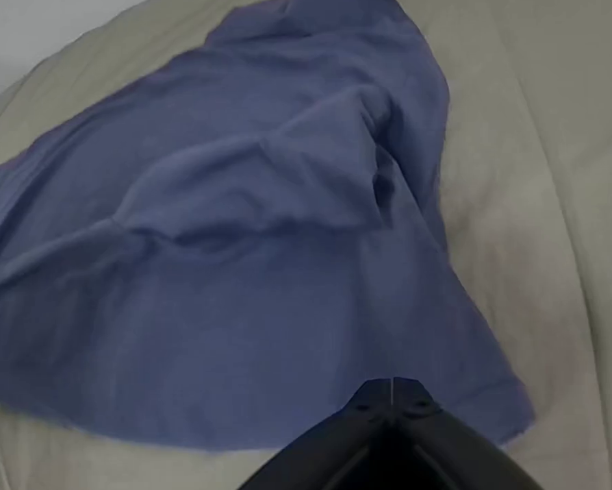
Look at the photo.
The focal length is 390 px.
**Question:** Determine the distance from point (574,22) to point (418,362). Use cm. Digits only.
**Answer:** 28.4

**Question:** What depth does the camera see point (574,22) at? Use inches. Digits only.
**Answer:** 8.6

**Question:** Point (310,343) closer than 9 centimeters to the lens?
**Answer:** No.

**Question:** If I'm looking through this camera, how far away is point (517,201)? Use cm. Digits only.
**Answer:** 17.6

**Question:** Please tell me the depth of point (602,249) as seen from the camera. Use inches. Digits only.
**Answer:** 5.8

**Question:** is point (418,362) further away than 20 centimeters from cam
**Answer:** No.

